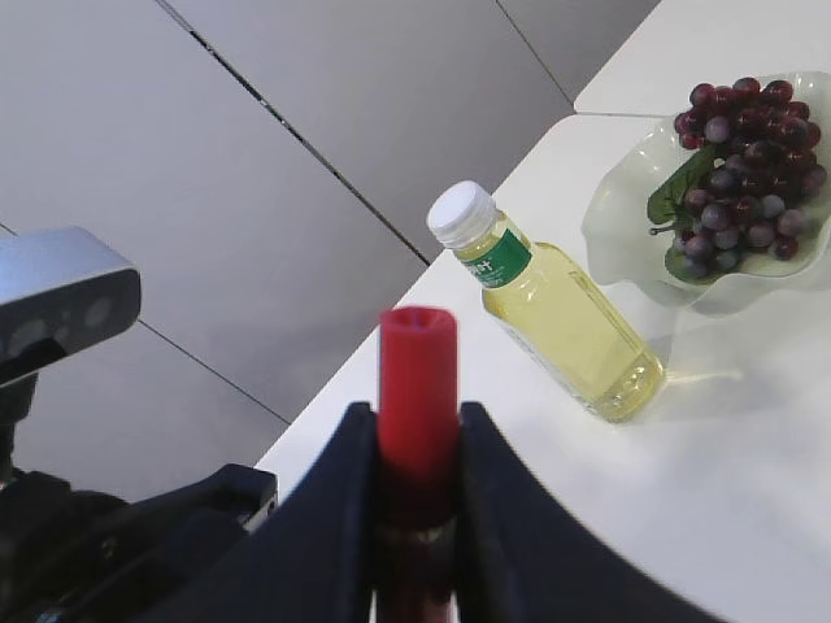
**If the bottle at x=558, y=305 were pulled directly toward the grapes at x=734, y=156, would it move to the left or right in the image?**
right

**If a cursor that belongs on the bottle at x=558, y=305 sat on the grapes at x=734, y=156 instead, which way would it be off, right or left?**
right

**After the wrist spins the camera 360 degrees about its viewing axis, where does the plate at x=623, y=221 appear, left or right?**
right

